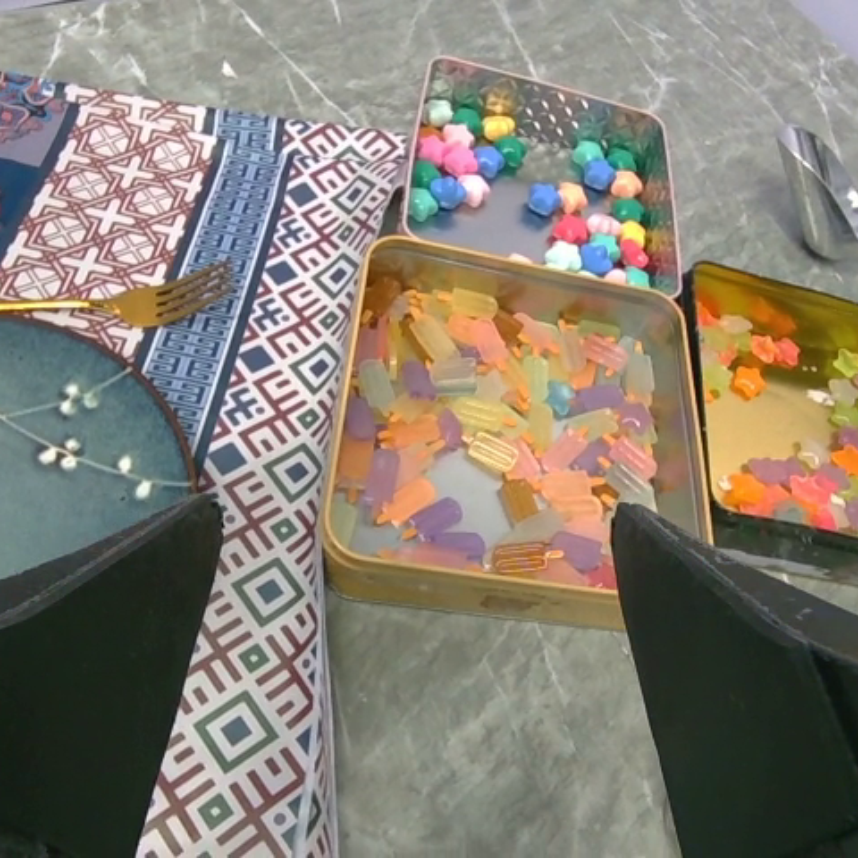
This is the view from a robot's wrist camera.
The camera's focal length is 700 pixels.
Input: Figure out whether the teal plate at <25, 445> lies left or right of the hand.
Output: left
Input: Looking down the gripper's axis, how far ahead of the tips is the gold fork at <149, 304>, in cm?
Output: 21.2 cm
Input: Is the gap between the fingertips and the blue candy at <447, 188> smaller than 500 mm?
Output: yes
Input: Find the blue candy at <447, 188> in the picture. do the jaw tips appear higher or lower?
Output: lower
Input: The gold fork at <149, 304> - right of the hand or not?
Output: no
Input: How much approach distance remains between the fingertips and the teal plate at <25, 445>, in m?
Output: 0.117 m
